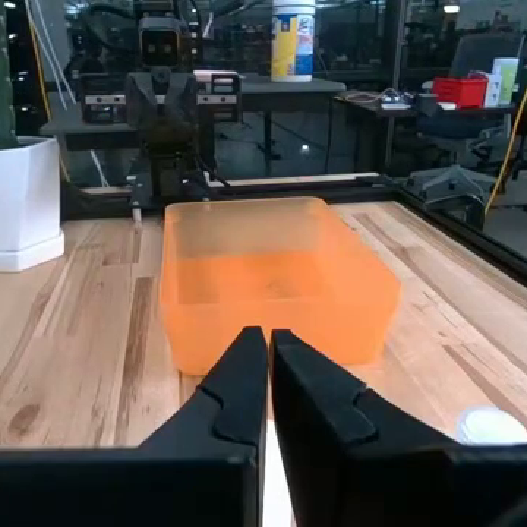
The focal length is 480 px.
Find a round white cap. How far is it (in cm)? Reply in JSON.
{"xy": [488, 426], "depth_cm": 23.4}
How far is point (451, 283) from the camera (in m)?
0.505
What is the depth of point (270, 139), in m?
3.043
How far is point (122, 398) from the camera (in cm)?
35.3
